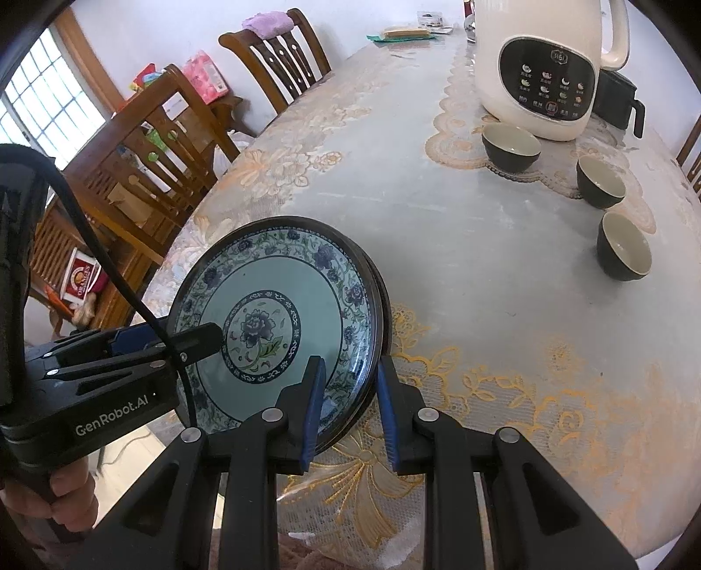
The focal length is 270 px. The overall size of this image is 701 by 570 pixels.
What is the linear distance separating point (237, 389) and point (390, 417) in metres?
0.102

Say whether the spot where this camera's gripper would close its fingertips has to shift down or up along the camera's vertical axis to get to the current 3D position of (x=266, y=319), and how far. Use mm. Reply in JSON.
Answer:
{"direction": "up", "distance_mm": 22}

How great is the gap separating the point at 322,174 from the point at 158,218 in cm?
130.6

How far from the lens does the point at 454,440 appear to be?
64mm

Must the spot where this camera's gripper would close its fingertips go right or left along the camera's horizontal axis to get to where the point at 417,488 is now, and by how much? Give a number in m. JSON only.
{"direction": "right", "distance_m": 0.037}

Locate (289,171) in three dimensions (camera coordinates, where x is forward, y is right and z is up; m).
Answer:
(0.270, -0.068, 0.136)

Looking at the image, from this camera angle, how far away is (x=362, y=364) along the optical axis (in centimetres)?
12.7

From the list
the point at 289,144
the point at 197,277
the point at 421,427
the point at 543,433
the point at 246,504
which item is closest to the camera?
the point at 246,504

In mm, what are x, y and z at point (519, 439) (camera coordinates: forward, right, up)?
(60, 50, -43)

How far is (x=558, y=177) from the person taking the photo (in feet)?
0.638

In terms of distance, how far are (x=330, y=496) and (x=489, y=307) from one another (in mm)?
157

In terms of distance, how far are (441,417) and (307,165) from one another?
0.899 feet

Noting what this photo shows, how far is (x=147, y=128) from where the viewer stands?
40.7cm

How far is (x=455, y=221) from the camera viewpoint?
7.70 inches

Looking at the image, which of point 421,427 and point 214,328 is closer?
point 421,427

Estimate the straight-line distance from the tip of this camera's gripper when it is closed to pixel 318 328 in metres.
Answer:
0.031

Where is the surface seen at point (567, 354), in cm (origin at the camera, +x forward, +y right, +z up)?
(13.3, 14.3, -3.9)

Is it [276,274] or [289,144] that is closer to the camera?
[276,274]

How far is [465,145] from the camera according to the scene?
0.771 feet

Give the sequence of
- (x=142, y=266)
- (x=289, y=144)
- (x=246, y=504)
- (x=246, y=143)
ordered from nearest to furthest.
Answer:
(x=246, y=504), (x=289, y=144), (x=142, y=266), (x=246, y=143)

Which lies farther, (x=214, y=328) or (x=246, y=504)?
(x=214, y=328)

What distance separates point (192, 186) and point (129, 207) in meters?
1.084

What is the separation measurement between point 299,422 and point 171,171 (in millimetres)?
657

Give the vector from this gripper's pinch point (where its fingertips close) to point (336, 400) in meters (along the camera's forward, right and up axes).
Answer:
(-0.002, -0.009, -0.017)

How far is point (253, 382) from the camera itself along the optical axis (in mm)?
143

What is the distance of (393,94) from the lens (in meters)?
0.320

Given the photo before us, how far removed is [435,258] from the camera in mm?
185
